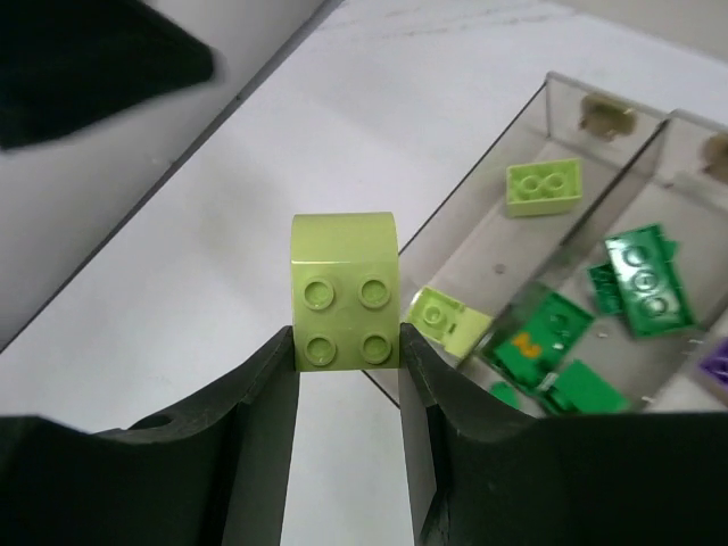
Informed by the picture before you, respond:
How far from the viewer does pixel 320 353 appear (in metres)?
0.137

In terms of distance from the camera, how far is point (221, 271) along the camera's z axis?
1.397 feet

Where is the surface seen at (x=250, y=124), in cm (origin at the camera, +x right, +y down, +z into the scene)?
(-12.6, -16.6, 48.9)

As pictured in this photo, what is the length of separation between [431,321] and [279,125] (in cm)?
28.5

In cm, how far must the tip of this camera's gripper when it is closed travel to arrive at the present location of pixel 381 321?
1.7

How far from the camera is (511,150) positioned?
322 mm

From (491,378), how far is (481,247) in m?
0.099

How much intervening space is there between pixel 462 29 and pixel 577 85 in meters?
0.180

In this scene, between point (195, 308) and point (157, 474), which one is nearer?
point (157, 474)

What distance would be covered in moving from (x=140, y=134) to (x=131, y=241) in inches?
5.98

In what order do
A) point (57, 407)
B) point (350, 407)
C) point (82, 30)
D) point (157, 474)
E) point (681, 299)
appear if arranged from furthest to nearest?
1. point (57, 407)
2. point (350, 407)
3. point (681, 299)
4. point (82, 30)
5. point (157, 474)

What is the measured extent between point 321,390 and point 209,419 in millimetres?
275

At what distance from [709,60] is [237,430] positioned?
1.337ft

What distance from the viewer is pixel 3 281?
1.797 feet

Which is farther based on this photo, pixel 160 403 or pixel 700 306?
pixel 160 403

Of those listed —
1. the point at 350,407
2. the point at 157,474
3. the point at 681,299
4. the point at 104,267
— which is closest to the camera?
the point at 157,474

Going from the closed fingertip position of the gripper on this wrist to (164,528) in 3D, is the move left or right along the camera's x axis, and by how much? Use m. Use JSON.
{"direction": "left", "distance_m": 0.020}

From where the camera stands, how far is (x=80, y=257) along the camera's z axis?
1.951ft

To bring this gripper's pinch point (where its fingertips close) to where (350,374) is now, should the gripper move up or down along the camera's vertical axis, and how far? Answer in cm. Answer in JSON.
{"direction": "down", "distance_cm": 5.5}

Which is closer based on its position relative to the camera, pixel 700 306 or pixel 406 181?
pixel 700 306

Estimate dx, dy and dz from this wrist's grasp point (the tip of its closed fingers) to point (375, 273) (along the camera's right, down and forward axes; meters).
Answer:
(0.008, -0.020, -0.014)

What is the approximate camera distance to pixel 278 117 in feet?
1.561

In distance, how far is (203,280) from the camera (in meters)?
0.430

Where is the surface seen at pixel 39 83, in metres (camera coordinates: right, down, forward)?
(-0.098, -0.058, 0.133)

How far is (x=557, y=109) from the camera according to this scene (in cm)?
31.5

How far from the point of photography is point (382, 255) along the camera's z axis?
0.135 meters

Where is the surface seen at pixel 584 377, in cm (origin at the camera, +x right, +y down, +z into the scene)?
(11.3, 5.2, 23.2)
